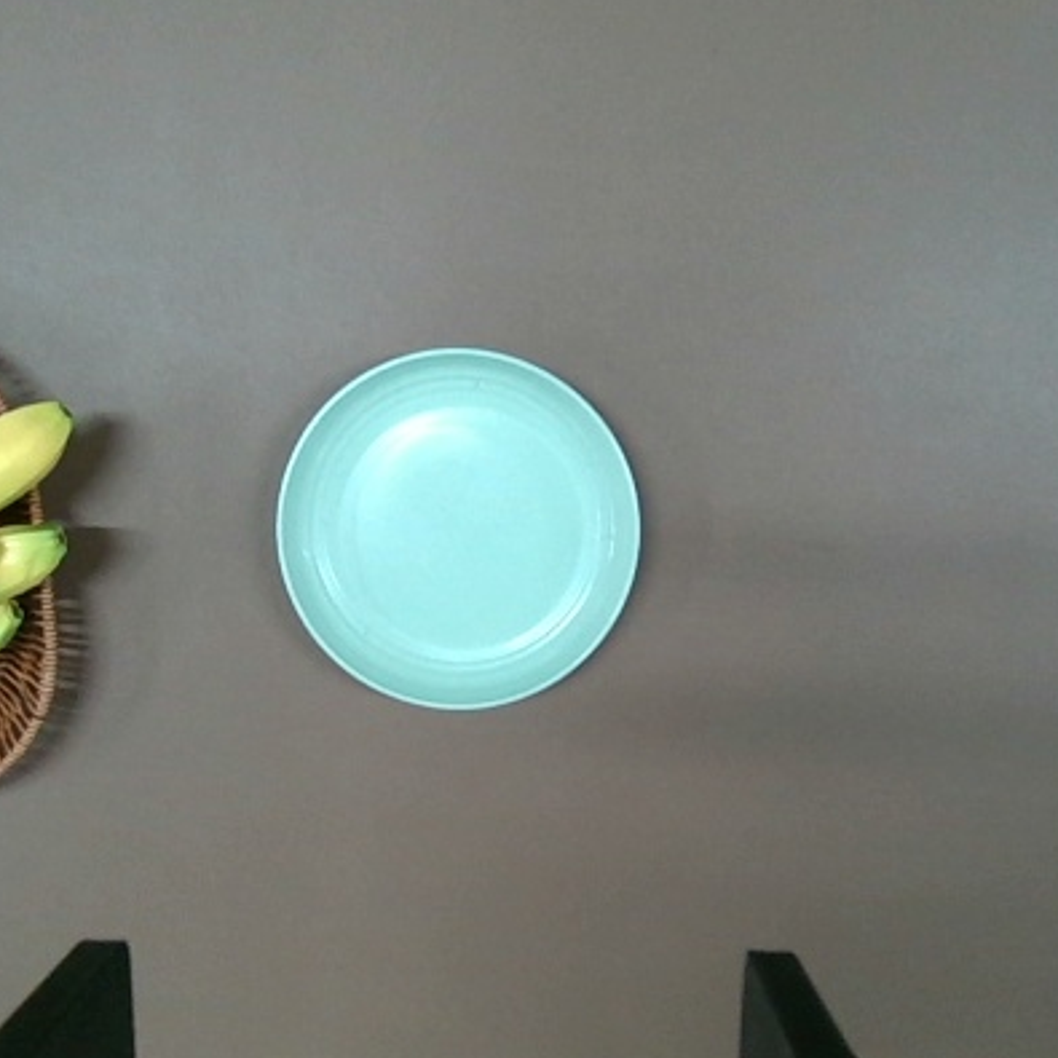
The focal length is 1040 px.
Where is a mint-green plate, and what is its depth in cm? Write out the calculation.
Location: (456, 518)
Endpoints: (277, 529), (638, 529)
Span in the image = 638 - 277 = 361 px
Real span ~ 19.8 cm
Depth = focal length * real span / span in the image = 1040 * 19.8 / 361 = 57.0 cm
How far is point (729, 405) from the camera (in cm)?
57.8
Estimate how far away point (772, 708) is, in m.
0.613
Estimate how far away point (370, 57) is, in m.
0.541
